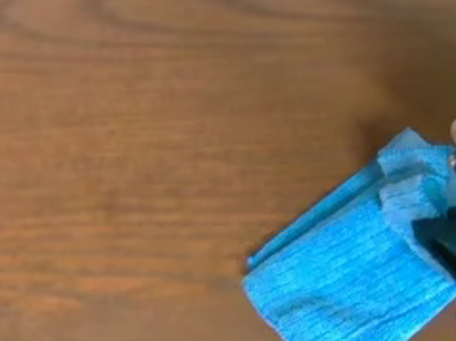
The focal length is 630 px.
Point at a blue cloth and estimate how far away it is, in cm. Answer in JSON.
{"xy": [349, 286], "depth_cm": 42.2}
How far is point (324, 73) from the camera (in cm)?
50.1
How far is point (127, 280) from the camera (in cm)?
45.0
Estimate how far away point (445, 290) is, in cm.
41.4
